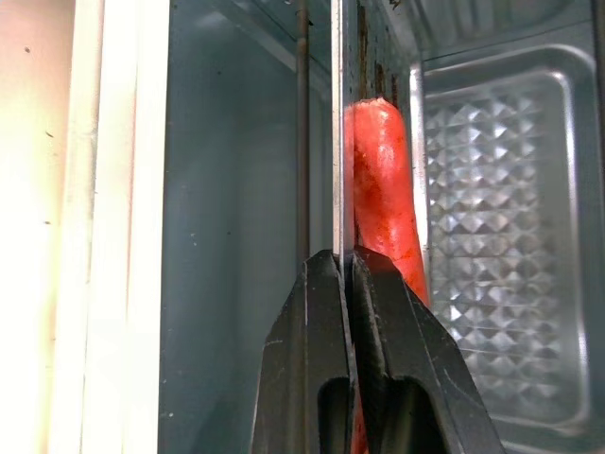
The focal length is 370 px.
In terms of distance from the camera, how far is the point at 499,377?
210mm

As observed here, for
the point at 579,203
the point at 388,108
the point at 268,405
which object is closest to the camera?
the point at 268,405

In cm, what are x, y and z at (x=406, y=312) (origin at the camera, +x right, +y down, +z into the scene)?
(2.0, 1.6, 6.8)

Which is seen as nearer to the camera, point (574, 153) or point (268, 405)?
point (268, 405)

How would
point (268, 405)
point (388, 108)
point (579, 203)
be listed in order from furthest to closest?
point (579, 203) > point (388, 108) > point (268, 405)

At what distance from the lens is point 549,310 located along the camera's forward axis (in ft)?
0.659

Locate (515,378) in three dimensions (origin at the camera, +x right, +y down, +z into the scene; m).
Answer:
(0.122, 0.085, 0.206)

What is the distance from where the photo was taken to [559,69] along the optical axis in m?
0.205

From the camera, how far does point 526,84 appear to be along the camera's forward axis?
21.5cm

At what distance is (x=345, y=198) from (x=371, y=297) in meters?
0.032

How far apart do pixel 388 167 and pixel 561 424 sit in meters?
0.184

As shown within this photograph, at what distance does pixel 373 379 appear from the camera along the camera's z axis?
0.064 metres

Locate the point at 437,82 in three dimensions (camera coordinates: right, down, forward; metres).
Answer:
(0.087, -0.089, 0.232)

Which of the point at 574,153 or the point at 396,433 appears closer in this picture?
the point at 396,433

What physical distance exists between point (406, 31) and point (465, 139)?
7.4 centimetres

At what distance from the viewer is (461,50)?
0.220m

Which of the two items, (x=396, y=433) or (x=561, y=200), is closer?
(x=396, y=433)

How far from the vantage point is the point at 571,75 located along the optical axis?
20.2 cm

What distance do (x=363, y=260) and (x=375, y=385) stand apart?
0.091 ft

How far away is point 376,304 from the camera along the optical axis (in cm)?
6.8

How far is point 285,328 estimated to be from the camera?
0.217 feet

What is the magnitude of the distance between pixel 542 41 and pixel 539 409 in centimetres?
20.3

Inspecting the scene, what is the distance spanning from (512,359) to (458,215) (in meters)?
0.087
